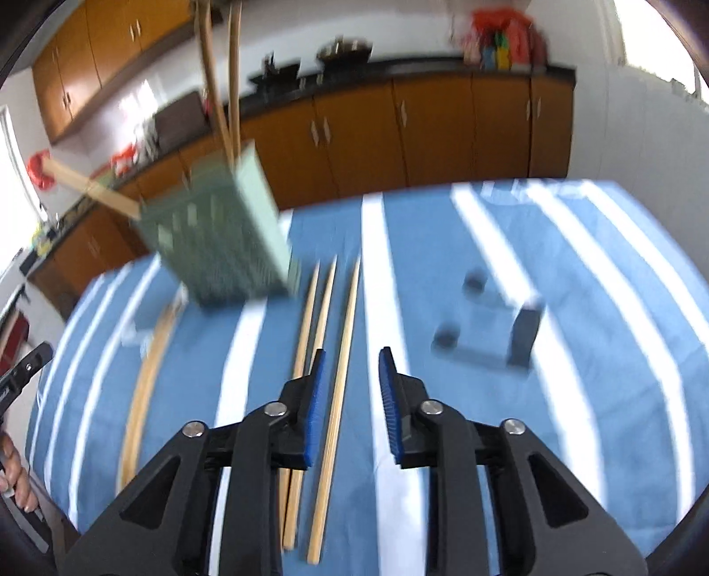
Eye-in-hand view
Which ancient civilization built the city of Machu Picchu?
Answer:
Machu Picchu was built by the Inca civilization.
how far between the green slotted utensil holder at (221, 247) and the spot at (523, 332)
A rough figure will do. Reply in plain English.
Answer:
The distance of the green slotted utensil holder at (221, 247) from the spot at (523, 332) is about 28 cm.
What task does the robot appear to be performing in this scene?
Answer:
The robot appears to be picking up wooden sticks from the table, possibly to place them in the green container.
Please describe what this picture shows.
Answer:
The picture shows a dark two-fingered gripper over a table with a blue and white striped cloth, on which wooden sticks lie near a green container holding more sticks, with wooden kitchen cabinets in the background.
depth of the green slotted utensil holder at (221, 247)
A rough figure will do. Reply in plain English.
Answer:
The green slotted utensil holder at (221, 247) sits 23 cm from the camera.
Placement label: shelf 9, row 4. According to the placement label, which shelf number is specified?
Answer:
The placement label specifies shelf 9.
